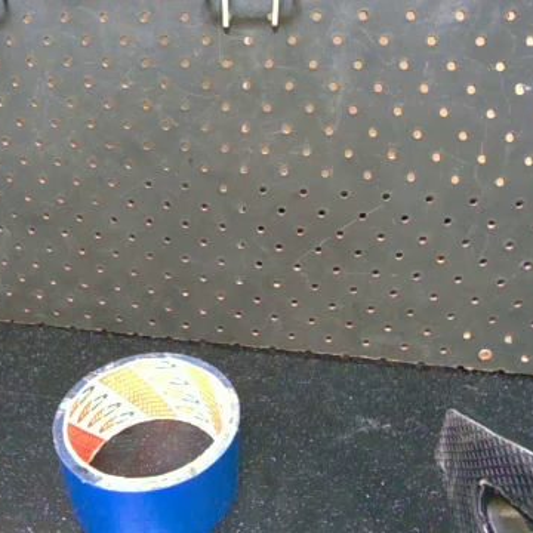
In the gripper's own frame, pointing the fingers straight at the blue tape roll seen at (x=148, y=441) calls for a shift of 40 mm left and 150 mm down.
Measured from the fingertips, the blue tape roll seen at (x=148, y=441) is 202 mm away.
